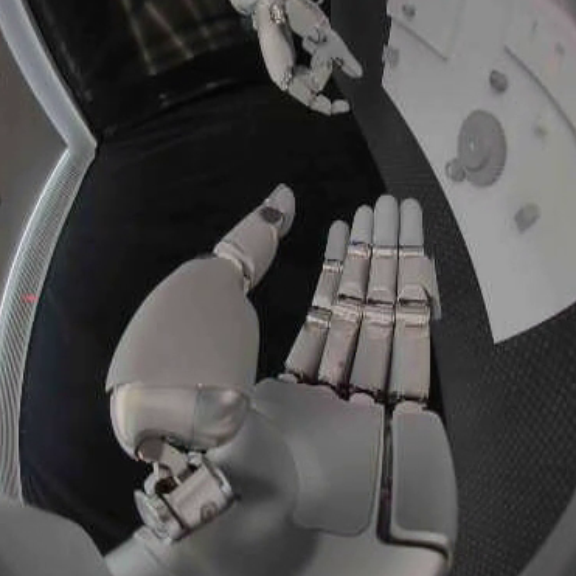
Operator: What's the camera's distance to pixel column 126, row 154? I need it in inches.
Robot: 38.4 inches
Operator: Please verify whether the lens is less than 20 inches from pixel column 283, row 174.
Robot: no
Operator: Checking: how far is pixel column 308, row 120 from my camera right now? I need it in inches.
Robot: 36.2 inches
Operator: How far is pixel column 188, row 241 from me, looking through this camera? I need it in inches.
Robot: 28.4 inches
